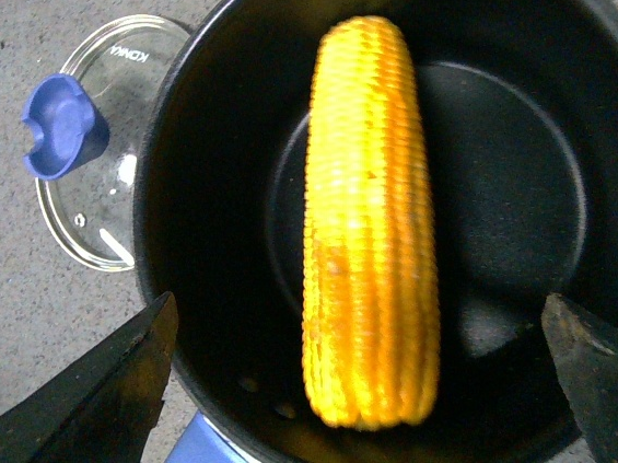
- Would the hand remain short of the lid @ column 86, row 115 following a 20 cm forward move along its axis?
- No.
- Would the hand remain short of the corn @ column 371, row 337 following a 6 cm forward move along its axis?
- No.
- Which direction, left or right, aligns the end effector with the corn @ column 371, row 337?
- Right.
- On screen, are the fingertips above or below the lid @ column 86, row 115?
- Below.
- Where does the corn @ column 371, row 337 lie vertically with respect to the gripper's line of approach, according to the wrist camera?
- Down by 4.5 cm.
